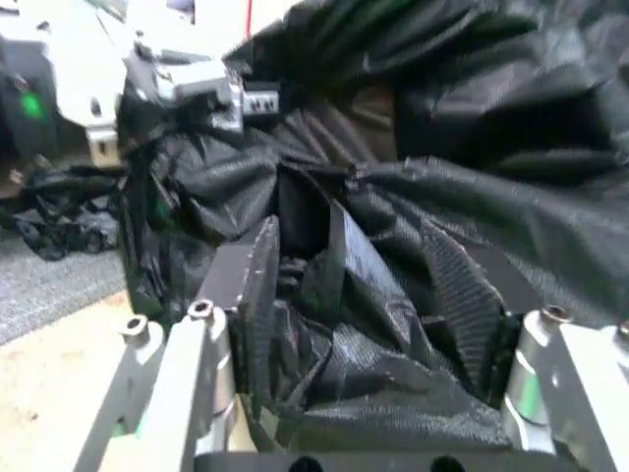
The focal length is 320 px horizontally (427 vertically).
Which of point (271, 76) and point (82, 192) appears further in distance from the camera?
point (82, 192)

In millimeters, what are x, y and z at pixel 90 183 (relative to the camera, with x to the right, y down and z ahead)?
(-497, -93, 718)

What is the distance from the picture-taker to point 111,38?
0.509 ft

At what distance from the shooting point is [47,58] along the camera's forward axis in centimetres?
13.9

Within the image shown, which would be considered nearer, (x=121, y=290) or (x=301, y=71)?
(x=301, y=71)

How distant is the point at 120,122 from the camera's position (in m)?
0.16

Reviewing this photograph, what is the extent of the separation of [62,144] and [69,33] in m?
0.04

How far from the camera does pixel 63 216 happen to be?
26.98 inches

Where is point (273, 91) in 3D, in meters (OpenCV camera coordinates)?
(-0.025, -0.073, 0.214)

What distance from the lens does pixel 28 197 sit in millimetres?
665

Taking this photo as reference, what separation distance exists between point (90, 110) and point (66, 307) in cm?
57.3

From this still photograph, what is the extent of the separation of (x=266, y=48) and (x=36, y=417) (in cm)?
50.4

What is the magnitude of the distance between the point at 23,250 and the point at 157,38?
72.0cm

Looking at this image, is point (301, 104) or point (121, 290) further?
point (121, 290)

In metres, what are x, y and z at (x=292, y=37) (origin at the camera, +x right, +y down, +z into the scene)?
(-0.012, -0.094, 0.200)

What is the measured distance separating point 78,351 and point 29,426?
0.346ft

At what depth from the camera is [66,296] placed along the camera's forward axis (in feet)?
1.97

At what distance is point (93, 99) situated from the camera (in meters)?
0.15

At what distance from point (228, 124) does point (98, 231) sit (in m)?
0.66

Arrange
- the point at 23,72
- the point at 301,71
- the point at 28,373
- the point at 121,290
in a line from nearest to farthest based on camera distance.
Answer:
1. the point at 23,72
2. the point at 301,71
3. the point at 28,373
4. the point at 121,290

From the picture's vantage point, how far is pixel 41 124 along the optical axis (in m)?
0.14

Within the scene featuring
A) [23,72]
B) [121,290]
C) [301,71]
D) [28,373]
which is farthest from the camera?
[121,290]

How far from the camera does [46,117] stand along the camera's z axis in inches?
5.66
